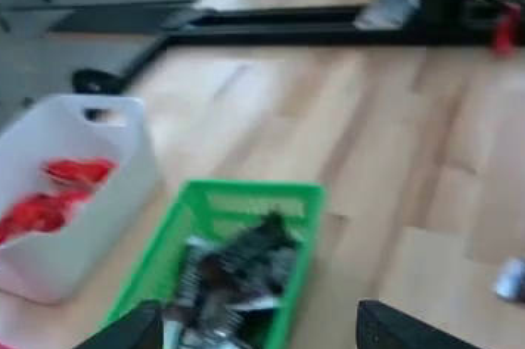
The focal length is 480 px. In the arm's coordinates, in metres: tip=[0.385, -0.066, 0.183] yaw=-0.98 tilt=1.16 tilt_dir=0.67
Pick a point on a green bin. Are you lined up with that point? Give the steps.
Green bin: at (236, 286)
Where the gripper would land if lowered vertically: below the picture
Offset right in the picture ≈ -0.028 m
Offset up in the picture ≈ 0.148 m
Picture right, in the arm's axes = (cos(yaw), sin(yaw)) = (cos(-0.98), sin(-0.98)) = (0.557, -0.830)
Picture up, in the arm's axes = (-sin(yaw), cos(yaw)) = (0.830, 0.557)
Move = offset right × picture right + offset up × picture up = -0.028 × (0.557, -0.830) + 0.148 × (0.830, 0.557) = (0.107, 0.106) m
New position = tip + move = (0.385, -0.066) + (0.107, 0.106) = (0.492, 0.040) m
Distance to move = √(0.107² + 0.106²) = 0.151 m
Lined up (within 0.02 m)? 0.151 ≥ 0.02, so no
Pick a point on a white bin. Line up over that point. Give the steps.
White bin: at (44, 202)
Where the gripper would land if lowered vertically: below the picture
Offset right in the picture ≈ -0.216 m
Offset up in the picture ≈ 0.293 m
Picture right, in the arm's axes = (cos(yaw), sin(yaw)) = (cos(-0.98), sin(-0.98)) = (0.557, -0.830)
Picture up, in the arm's axes = (-sin(yaw), cos(yaw)) = (0.830, 0.557)
Move = offset right × picture right + offset up × picture up = -0.216 × (0.557, -0.830) + 0.293 × (0.830, 0.557) = (0.123, 0.342) m
New position = tip + move = (0.385, -0.066) + (0.123, 0.342) = (0.508, 0.276) m
Distance to move = √(0.123² + 0.342²) = 0.363 m
Lined up to begin with (within 0.02 m)? 0.363 ≥ 0.02, so no
